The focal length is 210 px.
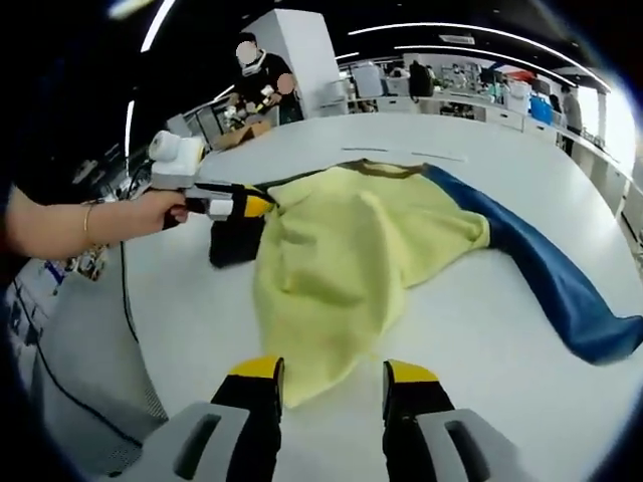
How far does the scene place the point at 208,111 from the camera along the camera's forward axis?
13.918 feet

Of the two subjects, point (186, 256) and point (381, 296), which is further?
point (186, 256)

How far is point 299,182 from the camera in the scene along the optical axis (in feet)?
0.937

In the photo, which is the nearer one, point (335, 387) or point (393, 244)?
point (335, 387)

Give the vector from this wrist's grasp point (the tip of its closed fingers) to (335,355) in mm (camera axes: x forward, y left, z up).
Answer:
(6, 8, -9)

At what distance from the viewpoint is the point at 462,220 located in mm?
181

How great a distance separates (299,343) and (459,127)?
78.0 cm

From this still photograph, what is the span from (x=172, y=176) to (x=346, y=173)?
248 millimetres

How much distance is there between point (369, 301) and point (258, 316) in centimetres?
9.7

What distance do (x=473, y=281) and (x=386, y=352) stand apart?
0.101 meters

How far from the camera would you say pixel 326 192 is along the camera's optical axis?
0.261 m

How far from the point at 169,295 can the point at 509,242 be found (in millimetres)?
437

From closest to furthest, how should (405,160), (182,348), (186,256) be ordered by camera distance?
(182,348)
(186,256)
(405,160)

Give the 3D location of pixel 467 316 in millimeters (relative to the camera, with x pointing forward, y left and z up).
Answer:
(137, -107, -44)

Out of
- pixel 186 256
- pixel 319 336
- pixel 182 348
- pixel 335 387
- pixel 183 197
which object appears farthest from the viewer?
pixel 186 256

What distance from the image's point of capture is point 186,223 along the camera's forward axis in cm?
41.0

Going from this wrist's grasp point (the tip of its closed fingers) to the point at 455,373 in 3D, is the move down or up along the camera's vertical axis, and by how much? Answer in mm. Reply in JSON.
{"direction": "down", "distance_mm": 20}

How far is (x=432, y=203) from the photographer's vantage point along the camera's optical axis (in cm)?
23.2

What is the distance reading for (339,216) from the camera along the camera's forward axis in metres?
0.211

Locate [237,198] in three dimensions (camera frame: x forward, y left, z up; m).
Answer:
(0.252, 0.121, 0.081)

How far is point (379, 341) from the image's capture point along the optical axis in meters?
0.142

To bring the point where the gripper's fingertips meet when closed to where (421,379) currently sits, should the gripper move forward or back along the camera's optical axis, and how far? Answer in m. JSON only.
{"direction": "back", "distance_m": 0.054}

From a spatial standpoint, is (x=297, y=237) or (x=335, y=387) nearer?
(x=335, y=387)

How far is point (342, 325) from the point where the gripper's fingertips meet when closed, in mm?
22

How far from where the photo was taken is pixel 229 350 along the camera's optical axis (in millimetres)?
161

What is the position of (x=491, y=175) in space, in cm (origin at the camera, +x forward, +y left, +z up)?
(27.3, -28.6, 15.0)
